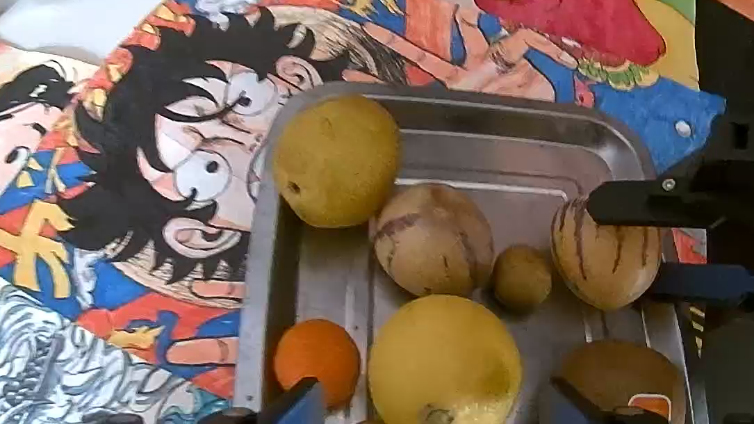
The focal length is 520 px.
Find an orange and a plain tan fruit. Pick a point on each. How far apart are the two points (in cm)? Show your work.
Orange: pixel (317, 359), depth ≈ 18.2 cm
Plain tan fruit: pixel (431, 238), depth ≈ 19.8 cm
Offset across the image ≈ 6.1 cm
Depth offset = 19.8 - 18.2 = 1.6 cm
Total distance = sqrt(offset across the image^2 + depth offset^2) = sqrt(6.1^2 + 1.6^2) = 6.3 cm
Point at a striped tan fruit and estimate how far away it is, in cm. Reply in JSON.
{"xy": [606, 253], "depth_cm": 20.4}
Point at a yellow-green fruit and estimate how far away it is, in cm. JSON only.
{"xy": [333, 158], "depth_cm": 19.6}
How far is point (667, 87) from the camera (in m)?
0.29
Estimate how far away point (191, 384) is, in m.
0.19
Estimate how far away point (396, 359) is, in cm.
16.2
